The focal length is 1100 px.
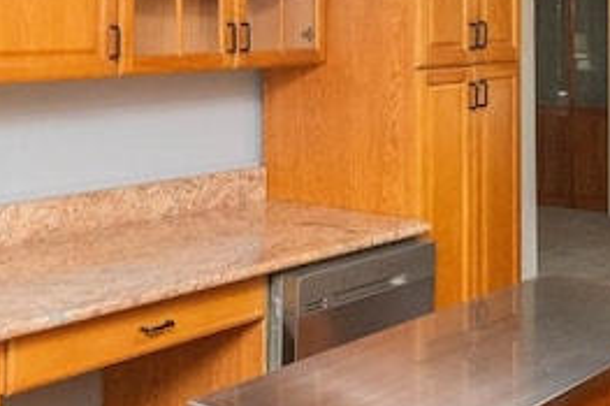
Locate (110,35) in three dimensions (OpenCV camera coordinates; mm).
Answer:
(-495, -428, 2839)

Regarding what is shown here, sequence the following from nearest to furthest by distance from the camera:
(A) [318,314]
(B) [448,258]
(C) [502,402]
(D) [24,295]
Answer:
(C) [502,402] < (D) [24,295] < (A) [318,314] < (B) [448,258]

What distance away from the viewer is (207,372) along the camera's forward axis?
301cm

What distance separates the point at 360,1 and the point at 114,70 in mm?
880

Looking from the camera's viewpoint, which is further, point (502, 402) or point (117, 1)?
point (117, 1)

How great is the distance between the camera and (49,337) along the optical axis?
2.41 metres

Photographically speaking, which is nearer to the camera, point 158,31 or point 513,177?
point 158,31

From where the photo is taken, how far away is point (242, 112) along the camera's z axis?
3.60 m

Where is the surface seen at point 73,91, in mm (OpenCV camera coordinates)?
(-646, -315, 3139)

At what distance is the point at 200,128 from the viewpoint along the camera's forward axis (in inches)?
137

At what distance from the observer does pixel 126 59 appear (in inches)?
113

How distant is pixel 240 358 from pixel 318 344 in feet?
0.68

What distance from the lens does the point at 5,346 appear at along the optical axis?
7.68 ft

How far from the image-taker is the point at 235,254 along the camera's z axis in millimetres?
2890

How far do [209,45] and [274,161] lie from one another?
63 centimetres

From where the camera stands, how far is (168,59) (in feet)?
9.83

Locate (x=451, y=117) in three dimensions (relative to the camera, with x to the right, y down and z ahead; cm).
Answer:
(46, -27, 343)

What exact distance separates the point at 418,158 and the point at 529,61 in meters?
1.35

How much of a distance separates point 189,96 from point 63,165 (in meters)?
0.49

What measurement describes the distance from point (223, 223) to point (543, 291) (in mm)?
1132

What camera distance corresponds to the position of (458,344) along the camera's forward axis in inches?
82.6

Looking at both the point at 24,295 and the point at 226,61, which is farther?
the point at 226,61

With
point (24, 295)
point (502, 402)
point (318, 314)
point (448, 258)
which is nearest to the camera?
point (502, 402)
